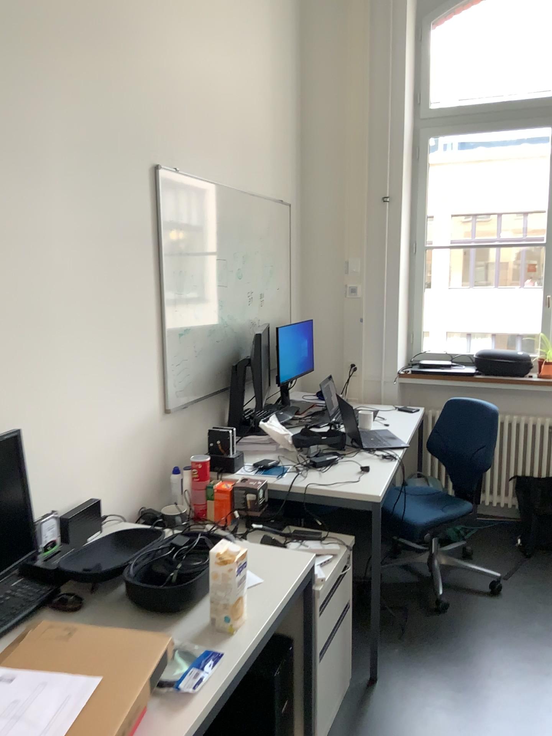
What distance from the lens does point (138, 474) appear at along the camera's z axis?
2.47 meters

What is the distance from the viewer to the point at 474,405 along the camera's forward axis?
10.9 ft

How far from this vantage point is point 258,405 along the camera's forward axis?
3.30 m

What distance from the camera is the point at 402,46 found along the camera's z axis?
3811 mm

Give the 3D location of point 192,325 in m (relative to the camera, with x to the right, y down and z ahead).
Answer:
(-0.37, -0.16, 2.77)

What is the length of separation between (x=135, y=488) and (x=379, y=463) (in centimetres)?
106

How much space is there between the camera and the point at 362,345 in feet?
13.3

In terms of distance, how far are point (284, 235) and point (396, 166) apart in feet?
2.75

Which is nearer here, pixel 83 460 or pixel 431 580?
pixel 83 460

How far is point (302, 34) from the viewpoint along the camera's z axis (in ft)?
12.7

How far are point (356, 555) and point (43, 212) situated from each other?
165 centimetres

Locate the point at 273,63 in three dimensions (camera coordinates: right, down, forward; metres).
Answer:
(-0.01, -1.74, 3.59)

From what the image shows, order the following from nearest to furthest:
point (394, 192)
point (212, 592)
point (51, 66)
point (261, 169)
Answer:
point (212, 592) < point (51, 66) < point (261, 169) < point (394, 192)

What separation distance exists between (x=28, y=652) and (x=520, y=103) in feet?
12.8

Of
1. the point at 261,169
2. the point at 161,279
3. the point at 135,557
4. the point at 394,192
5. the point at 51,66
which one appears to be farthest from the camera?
the point at 394,192

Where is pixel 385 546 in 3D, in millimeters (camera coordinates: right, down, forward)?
(577, 973, 3195)

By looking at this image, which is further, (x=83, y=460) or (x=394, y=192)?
(x=394, y=192)

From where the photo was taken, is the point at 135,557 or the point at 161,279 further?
the point at 161,279

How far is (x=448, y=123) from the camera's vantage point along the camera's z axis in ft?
12.9

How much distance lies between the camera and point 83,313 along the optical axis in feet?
6.82

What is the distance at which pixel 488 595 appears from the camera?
3.03m

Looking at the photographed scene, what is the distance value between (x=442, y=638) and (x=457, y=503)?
71cm

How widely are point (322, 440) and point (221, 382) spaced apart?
58 cm
